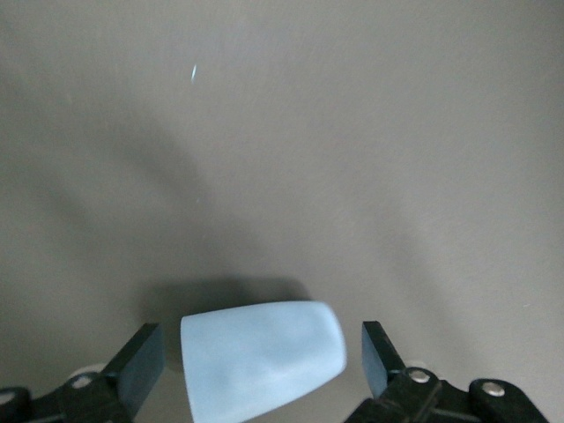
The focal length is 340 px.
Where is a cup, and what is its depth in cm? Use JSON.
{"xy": [262, 356], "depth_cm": 20.4}
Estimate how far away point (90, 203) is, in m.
0.229
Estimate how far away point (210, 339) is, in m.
0.207
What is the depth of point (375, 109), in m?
0.249
